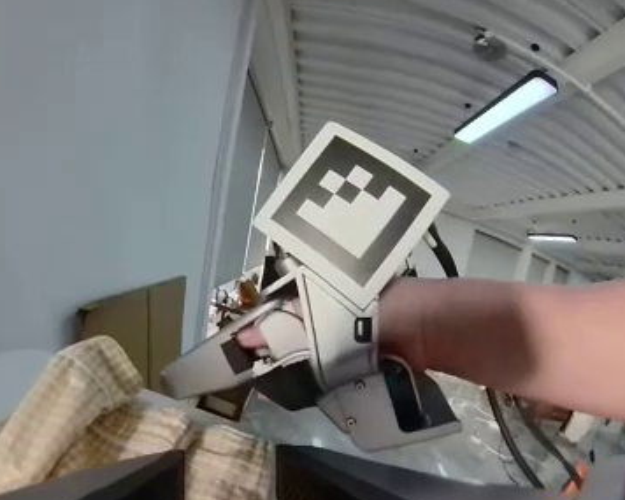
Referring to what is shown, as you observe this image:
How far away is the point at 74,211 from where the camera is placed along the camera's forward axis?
0.395 meters

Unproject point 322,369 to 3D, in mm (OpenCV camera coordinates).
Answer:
(6, 52, 112)

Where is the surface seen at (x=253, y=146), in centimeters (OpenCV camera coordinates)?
(-53.4, -104.9, 265.5)

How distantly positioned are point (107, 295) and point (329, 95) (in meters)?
3.035

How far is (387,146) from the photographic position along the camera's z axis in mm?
3850

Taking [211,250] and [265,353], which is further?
[211,250]

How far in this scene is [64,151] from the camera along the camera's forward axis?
0.355m

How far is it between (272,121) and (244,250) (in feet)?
5.026

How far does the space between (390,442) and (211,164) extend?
1.258 metres

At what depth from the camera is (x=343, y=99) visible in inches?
115.14

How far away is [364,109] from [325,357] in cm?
342.6

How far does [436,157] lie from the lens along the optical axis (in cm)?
380.9

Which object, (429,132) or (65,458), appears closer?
(65,458)

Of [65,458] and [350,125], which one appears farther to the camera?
[350,125]

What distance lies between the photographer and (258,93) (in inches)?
97.61

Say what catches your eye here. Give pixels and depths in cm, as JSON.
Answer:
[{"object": "waistband", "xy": [220, 495], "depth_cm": 9.5}]

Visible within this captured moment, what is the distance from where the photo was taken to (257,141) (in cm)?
276.7

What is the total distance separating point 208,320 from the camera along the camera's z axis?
4.381 feet
